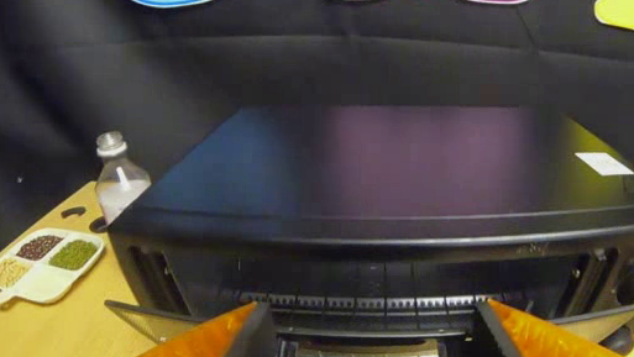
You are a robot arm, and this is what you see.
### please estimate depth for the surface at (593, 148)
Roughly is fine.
0.24 m.

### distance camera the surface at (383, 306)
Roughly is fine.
0.30 m.

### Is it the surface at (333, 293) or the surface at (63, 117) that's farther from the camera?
The surface at (63, 117).

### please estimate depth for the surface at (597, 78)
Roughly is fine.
0.60 m.

